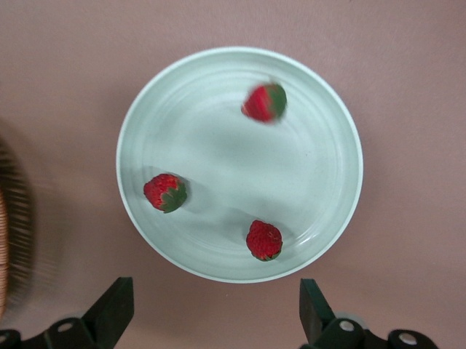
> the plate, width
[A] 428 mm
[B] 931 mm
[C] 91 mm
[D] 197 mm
[D] 197 mm
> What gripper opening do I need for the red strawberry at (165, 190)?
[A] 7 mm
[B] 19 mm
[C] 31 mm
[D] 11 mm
[C] 31 mm
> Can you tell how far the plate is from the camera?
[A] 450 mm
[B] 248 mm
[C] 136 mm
[B] 248 mm
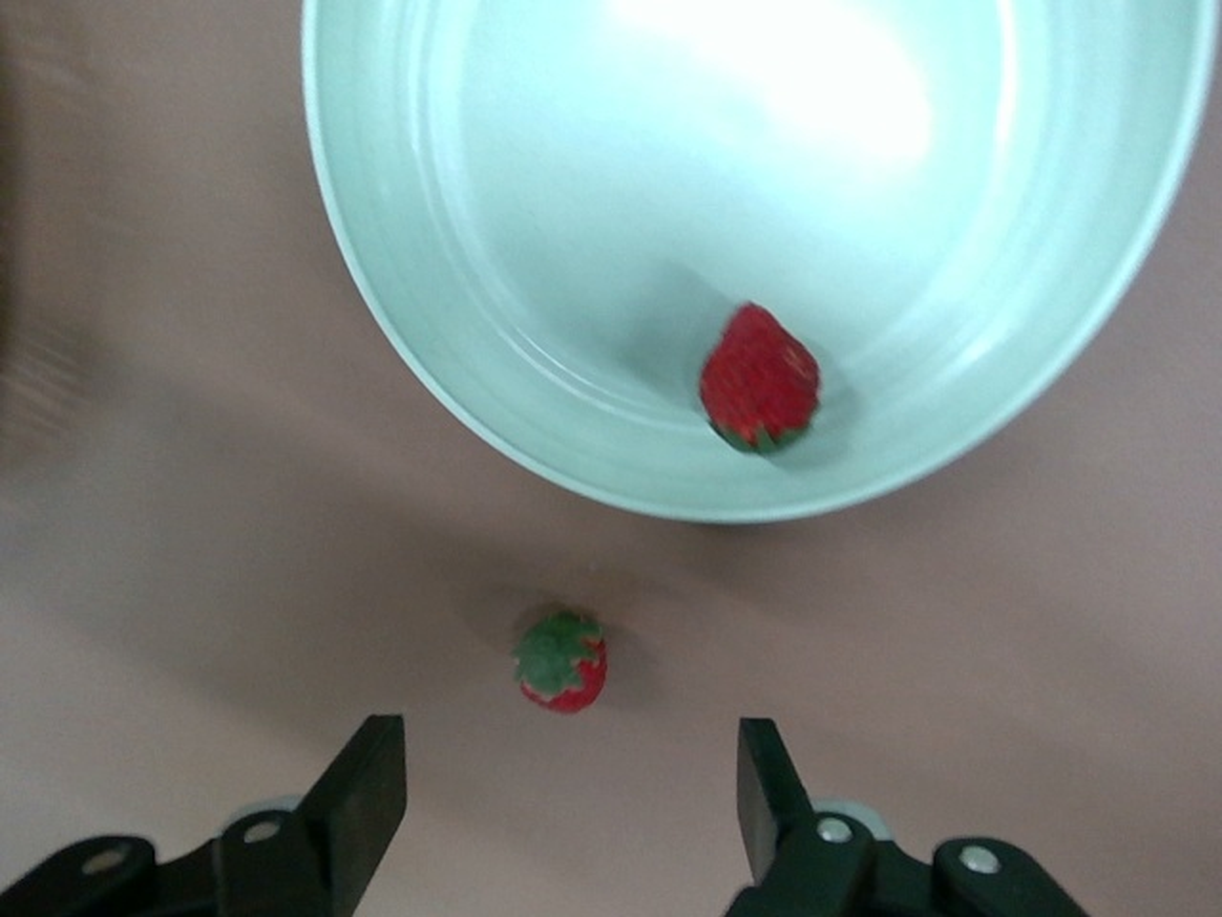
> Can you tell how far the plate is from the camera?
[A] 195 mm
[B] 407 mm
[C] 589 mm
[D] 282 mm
[A] 195 mm
